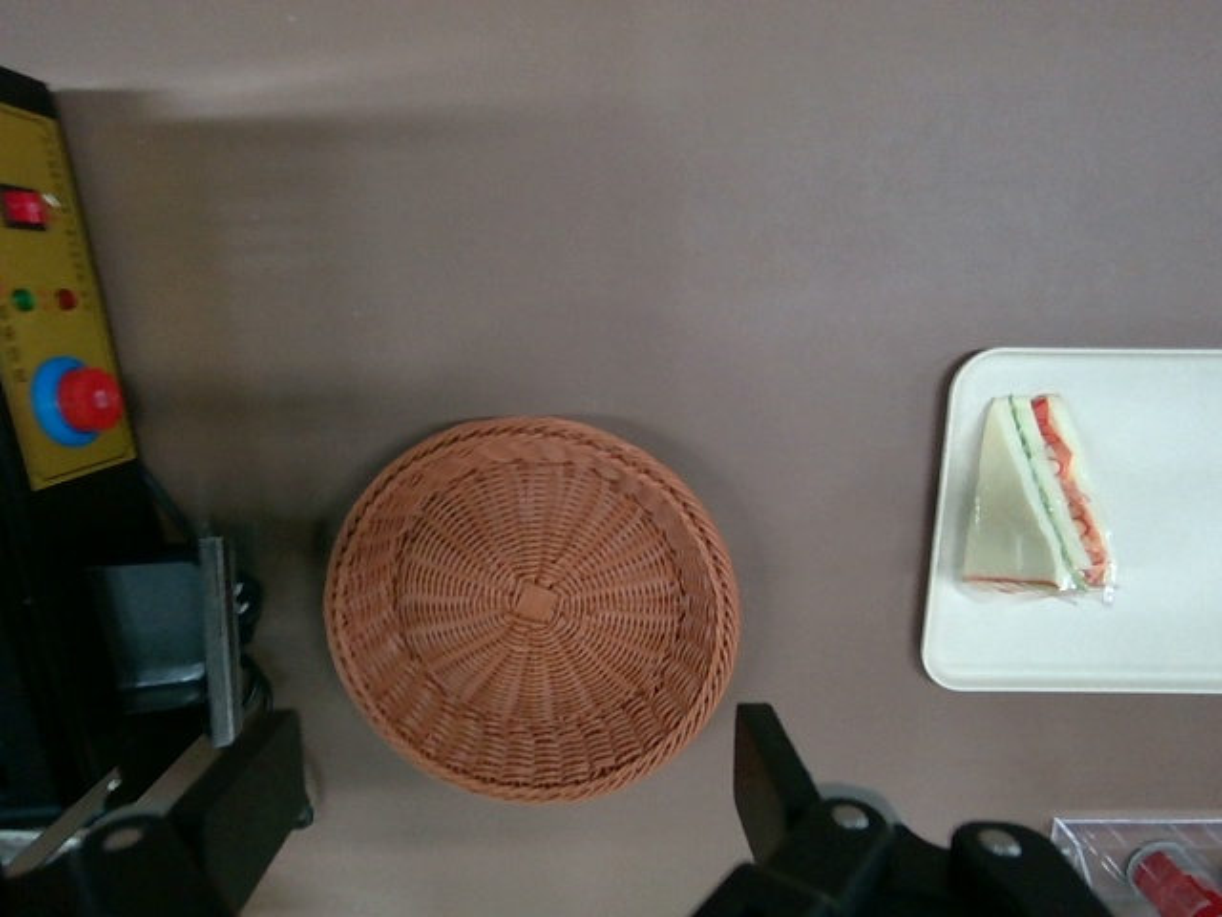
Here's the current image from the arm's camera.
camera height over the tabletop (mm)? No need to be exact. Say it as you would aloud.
five hundred thirty-eight millimetres
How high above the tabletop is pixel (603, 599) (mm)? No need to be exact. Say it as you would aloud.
seventeen millimetres
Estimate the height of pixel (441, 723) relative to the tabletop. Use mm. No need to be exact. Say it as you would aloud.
thirty-one millimetres
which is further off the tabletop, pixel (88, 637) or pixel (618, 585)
pixel (88, 637)
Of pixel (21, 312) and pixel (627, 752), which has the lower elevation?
pixel (627, 752)
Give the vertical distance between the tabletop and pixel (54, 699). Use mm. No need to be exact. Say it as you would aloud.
one hundred twenty-six millimetres
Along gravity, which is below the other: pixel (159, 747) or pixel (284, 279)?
pixel (284, 279)
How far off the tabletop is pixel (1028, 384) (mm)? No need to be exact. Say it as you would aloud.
zero millimetres
